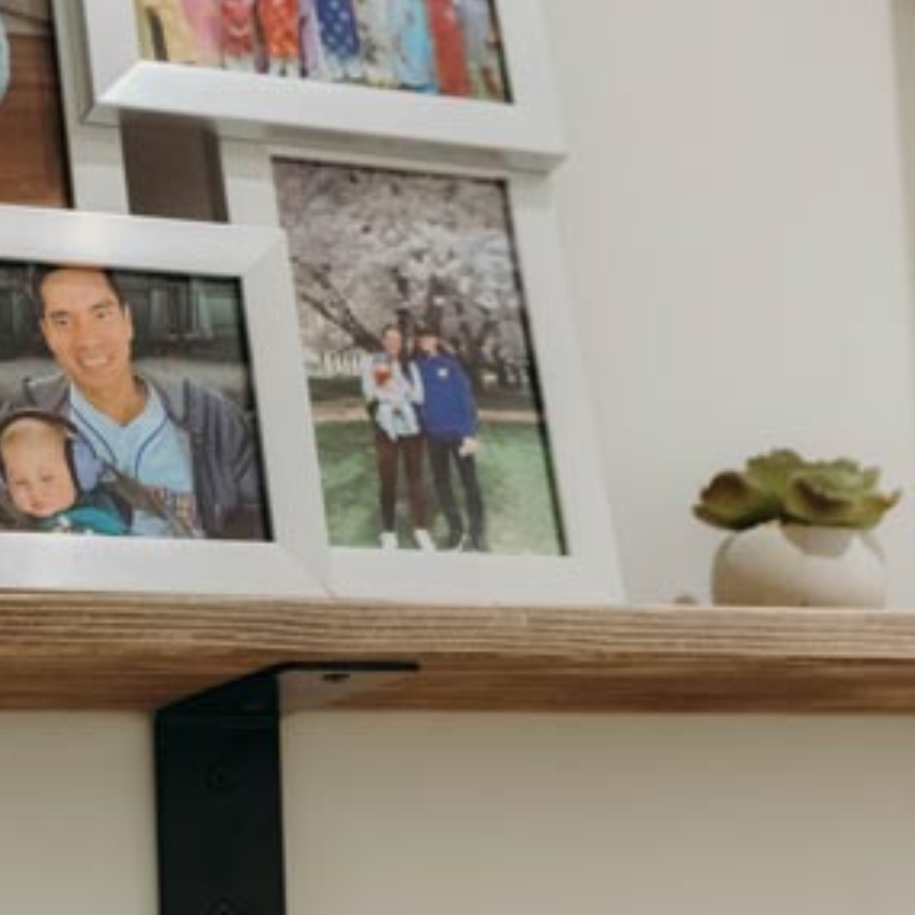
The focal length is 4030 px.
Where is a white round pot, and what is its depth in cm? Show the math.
Pixel: (801, 566)
Edges: (714, 566), (884, 569)
Apparent span = √((884 - 714)² + (569 - 566)²) = 170 px
Physical span ≈ 6.2 cm
Distance from the camera = focal length · physical span / apparent span = 4030 · 6.2 / 170 = 147.0 cm
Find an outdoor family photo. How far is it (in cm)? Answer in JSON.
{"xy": [33, 399], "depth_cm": 134.9}
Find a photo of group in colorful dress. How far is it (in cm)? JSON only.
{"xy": [313, 1], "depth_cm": 147.3}
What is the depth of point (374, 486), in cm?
140.9
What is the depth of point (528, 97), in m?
1.494
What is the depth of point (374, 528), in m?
1.401
